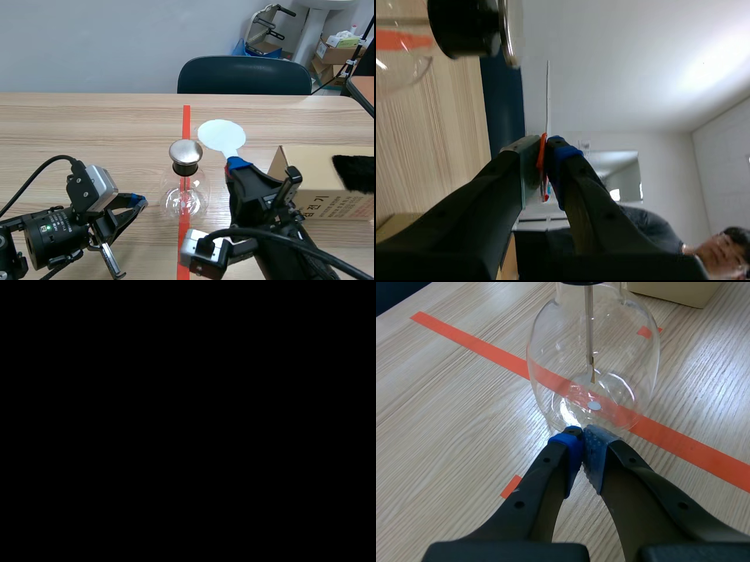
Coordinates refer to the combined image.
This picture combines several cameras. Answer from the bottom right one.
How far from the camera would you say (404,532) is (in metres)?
0.17

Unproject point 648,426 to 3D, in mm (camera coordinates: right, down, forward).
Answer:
(69, 0, 188)

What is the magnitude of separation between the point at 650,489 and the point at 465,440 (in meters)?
0.18

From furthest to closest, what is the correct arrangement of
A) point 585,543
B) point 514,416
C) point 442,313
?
point 442,313 > point 514,416 > point 585,543

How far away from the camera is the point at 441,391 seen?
0.25m

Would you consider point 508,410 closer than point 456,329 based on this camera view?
Yes

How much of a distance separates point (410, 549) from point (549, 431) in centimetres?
13.4

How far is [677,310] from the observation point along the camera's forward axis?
26.1 centimetres

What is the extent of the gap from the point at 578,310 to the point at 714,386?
5.97 inches

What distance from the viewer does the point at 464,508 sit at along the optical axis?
0.17m

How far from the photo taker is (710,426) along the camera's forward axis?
181 mm

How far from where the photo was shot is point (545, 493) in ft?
0.24

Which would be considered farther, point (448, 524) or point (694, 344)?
point (694, 344)

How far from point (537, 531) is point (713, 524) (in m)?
0.05

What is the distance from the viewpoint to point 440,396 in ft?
0.79

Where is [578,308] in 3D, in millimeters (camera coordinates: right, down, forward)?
(7, -60, 116)

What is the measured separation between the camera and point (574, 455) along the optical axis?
0.11 m
